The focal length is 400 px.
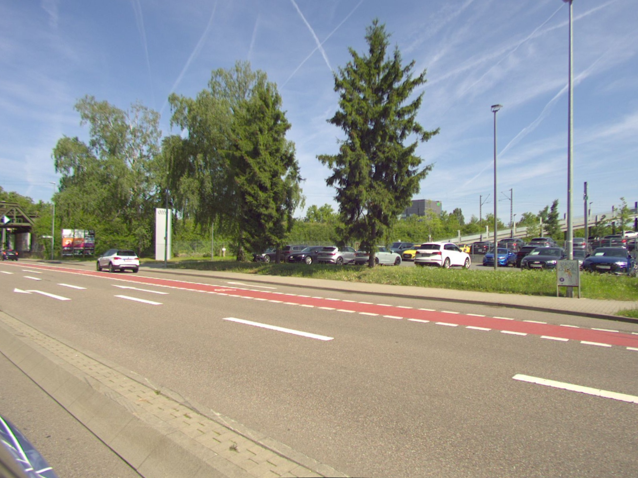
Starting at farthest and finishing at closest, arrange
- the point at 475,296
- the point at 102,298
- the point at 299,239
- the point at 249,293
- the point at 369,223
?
1. the point at 299,239
2. the point at 369,223
3. the point at 249,293
4. the point at 475,296
5. the point at 102,298

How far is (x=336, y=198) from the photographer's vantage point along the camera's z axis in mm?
21395

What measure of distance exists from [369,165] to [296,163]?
7031 millimetres

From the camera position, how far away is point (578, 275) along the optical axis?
13.1 metres

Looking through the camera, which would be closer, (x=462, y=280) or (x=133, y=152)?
(x=462, y=280)

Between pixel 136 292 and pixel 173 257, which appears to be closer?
pixel 136 292

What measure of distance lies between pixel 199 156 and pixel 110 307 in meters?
19.1

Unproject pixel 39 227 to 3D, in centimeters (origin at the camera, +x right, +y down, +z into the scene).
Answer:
(-4255, -171, 6152)

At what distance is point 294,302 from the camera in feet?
40.3

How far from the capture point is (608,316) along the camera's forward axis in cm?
1011

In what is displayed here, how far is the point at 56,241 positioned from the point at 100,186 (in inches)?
808

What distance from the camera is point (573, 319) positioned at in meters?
9.73

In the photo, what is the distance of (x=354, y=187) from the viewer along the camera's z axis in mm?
20481

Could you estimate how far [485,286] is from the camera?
51.0 ft

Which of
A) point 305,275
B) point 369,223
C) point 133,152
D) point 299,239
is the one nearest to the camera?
point 369,223

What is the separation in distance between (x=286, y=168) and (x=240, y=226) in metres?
7.84

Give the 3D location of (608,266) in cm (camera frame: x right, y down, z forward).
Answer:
(1280, 119, 1729)

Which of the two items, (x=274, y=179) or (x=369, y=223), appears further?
(x=274, y=179)

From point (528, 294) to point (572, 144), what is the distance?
5.26 meters

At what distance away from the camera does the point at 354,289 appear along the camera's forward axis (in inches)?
674

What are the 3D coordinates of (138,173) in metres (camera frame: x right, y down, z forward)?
(-19.71, -6.95, 43.93)

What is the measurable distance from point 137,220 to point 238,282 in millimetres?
31128

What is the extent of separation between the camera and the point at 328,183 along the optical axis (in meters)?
20.7
